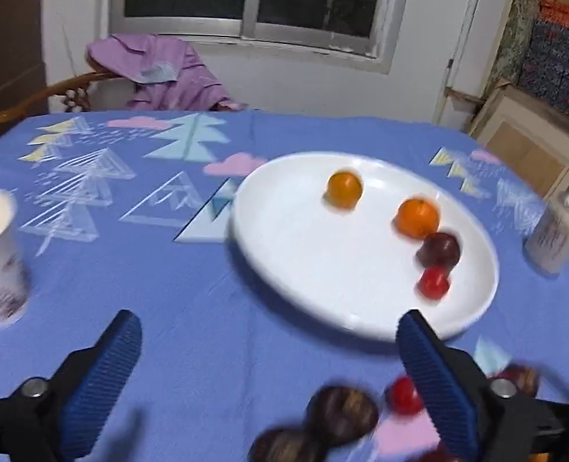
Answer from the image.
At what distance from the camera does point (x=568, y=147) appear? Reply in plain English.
The range from the camera to point (x=568, y=147) is 38.1 inches.
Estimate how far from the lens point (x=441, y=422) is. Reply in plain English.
Along the camera's viewing axis, point (x=441, y=422) is 3.0 inches out.
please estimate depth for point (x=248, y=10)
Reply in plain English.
The distance from the camera to point (x=248, y=10) is 47.4 inches.
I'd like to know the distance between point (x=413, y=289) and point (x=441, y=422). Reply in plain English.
The direct distance between point (x=413, y=289) and point (x=441, y=422) works out to 9.3 inches.
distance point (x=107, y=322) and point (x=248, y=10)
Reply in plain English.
The distance from point (x=107, y=322) to point (x=248, y=10) is 53.0 inches.
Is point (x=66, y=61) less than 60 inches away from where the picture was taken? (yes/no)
yes
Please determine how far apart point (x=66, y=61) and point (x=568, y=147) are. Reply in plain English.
Point (x=568, y=147) lies at a distance from point (x=66, y=61) of about 75.6 inches.
